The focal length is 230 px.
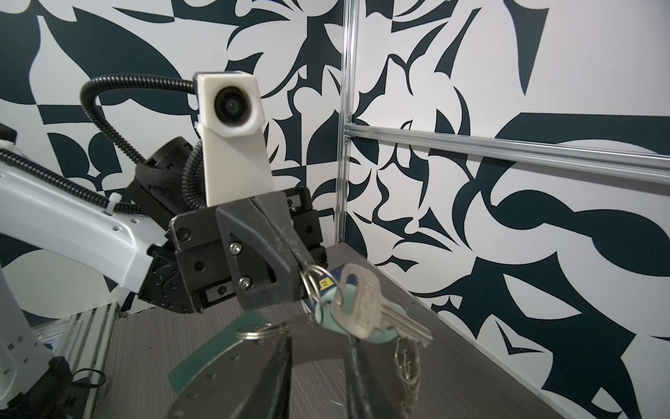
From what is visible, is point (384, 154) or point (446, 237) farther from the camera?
point (384, 154)

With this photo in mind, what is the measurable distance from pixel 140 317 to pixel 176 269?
51.8cm

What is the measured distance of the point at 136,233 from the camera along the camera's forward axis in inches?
9.13

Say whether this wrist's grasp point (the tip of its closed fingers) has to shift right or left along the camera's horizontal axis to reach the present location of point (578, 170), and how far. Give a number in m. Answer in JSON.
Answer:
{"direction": "right", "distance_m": 0.414}

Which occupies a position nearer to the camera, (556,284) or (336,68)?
(556,284)

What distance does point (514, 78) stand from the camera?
1.363 feet

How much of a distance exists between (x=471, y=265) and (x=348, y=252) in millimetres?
402

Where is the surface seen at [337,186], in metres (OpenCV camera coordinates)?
(0.066, -0.090, 0.897)

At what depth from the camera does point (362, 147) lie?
780 millimetres

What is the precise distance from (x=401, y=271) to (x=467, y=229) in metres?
0.250

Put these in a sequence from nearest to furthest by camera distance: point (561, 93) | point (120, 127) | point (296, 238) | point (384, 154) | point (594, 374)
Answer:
point (296, 238), point (561, 93), point (594, 374), point (120, 127), point (384, 154)

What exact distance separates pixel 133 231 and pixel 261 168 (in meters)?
0.161

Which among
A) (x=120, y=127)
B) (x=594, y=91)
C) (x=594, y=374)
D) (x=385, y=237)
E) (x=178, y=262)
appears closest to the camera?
(x=178, y=262)

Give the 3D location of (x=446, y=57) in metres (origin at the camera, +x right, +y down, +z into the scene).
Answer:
(0.274, -0.312, 0.504)

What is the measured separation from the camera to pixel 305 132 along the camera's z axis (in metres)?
0.760

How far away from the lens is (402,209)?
0.687 m

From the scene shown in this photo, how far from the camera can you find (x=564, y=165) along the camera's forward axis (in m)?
0.359

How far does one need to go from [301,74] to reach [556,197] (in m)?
0.655

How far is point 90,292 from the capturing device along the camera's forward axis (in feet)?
1.973

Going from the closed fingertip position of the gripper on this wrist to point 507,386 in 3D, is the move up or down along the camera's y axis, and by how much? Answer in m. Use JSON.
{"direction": "down", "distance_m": 0.266}

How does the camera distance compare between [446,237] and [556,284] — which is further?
[446,237]

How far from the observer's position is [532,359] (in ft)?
1.534

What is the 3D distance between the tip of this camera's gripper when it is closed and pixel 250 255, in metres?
0.070

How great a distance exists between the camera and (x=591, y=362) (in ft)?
1.304

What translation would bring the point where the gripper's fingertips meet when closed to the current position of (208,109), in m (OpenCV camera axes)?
(-0.062, -0.105, 0.038)

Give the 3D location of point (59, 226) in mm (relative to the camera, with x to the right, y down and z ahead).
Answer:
(-241, 12, 216)

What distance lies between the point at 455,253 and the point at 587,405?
30.7 cm
